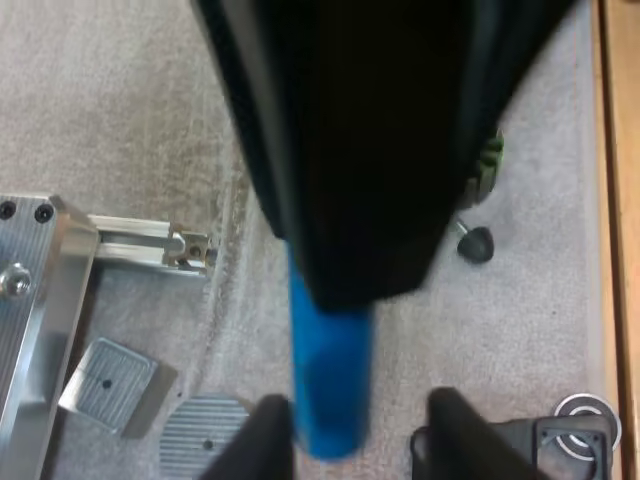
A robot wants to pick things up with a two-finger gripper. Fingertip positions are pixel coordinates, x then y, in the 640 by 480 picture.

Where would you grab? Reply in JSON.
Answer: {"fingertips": [[438, 241], [512, 259]]}

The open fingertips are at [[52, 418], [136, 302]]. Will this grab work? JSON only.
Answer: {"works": false, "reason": "blocked"}

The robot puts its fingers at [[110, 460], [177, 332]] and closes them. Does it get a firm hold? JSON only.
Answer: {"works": true}

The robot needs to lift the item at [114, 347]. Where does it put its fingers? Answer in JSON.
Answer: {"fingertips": [[109, 438], [163, 346]]}

